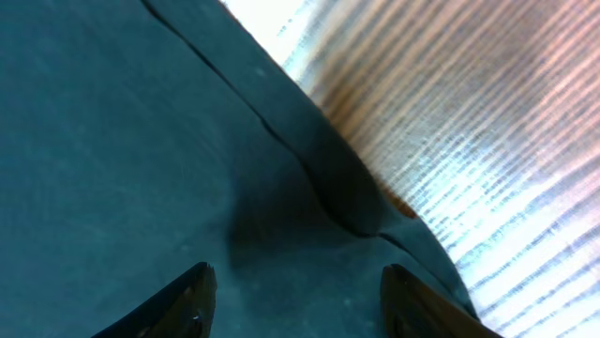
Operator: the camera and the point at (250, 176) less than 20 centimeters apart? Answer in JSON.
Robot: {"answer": true}
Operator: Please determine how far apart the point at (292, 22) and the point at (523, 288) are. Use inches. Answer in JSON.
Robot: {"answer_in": 5.1}
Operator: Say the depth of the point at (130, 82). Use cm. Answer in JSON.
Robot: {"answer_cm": 10.5}
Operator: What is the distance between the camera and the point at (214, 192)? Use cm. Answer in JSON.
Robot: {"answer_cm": 11.7}
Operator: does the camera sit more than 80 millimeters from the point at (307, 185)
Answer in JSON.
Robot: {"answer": true}
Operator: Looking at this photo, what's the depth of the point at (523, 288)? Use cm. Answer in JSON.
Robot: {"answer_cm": 11.7}
